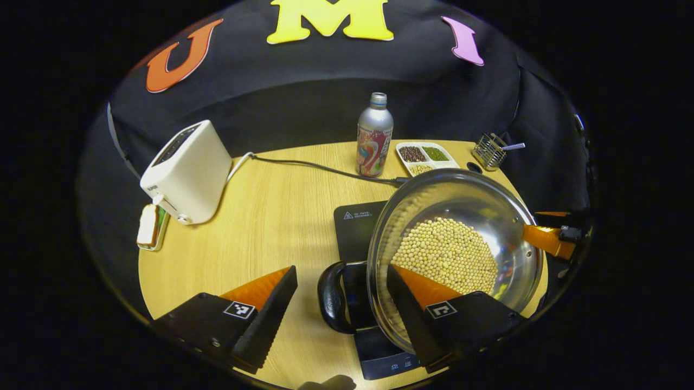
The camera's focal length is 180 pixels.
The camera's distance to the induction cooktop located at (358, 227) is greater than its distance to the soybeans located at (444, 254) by 0.048 meters.
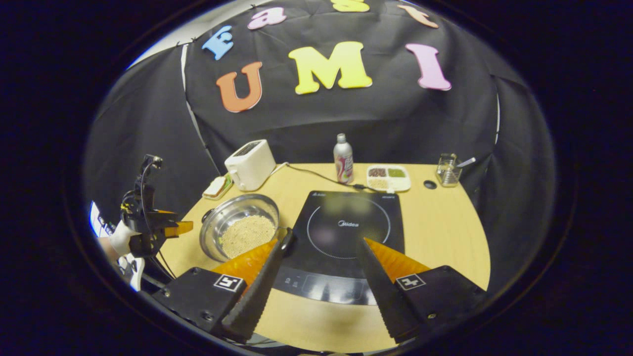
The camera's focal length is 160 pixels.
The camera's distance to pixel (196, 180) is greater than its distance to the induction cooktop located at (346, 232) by 0.453 meters.
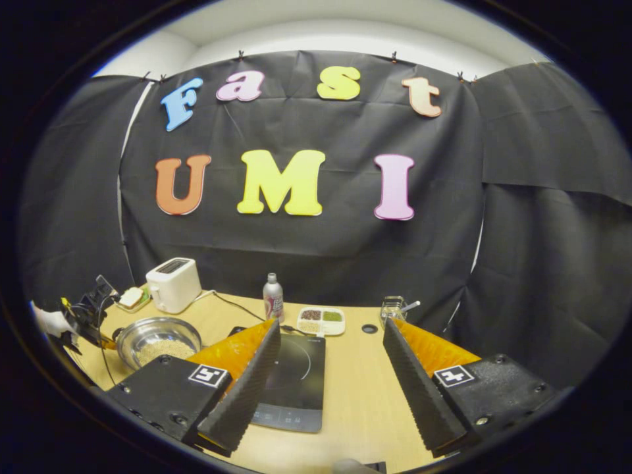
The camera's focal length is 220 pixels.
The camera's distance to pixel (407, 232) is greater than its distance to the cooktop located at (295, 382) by 0.460 meters.
